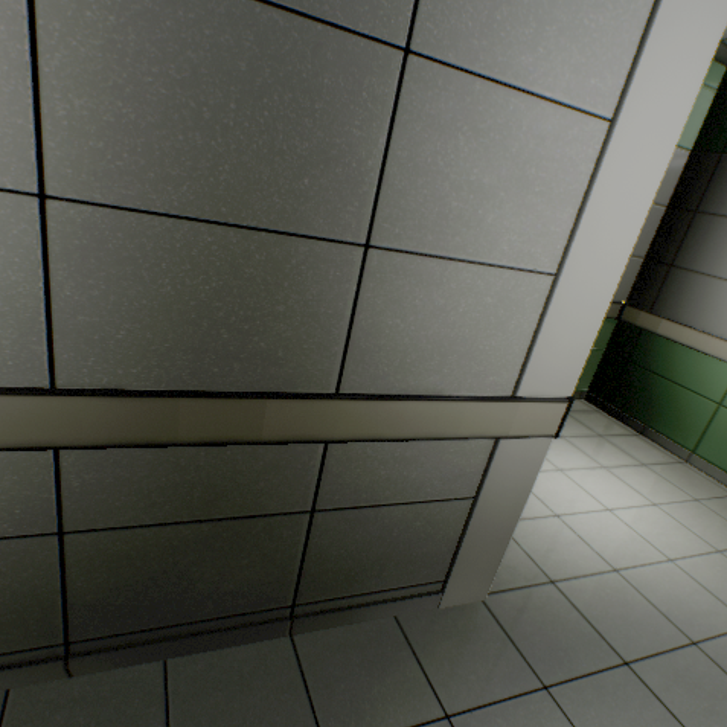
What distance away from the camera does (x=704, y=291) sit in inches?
180

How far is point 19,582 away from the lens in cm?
145

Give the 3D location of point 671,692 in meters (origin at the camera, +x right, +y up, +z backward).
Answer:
(1.38, -1.48, -2.13)

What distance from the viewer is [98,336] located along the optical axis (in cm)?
127

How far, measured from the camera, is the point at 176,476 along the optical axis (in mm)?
1515

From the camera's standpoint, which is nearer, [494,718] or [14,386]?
[14,386]

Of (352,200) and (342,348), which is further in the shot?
(342,348)

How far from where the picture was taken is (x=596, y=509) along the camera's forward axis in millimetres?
3459

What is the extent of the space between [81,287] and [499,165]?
1.22m

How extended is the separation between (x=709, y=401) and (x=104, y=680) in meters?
4.98

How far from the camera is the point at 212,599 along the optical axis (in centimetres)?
177

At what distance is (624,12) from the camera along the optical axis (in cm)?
148

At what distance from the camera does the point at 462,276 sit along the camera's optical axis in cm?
163

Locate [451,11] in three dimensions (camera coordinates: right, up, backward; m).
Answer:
(0.22, 0.88, -1.30)

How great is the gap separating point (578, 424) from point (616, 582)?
2.36 meters

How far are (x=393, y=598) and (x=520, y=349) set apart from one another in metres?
1.25

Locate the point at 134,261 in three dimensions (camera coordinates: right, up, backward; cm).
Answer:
(-58, 25, -124)

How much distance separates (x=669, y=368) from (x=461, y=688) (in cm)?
406

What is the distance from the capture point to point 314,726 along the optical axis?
1.67 meters

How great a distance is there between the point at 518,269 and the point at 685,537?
2.82m

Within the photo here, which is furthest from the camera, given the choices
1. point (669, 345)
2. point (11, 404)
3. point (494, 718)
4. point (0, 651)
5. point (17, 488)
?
point (669, 345)

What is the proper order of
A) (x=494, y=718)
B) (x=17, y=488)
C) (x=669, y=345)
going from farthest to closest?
(x=669, y=345), (x=494, y=718), (x=17, y=488)

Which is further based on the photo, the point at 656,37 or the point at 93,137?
the point at 656,37
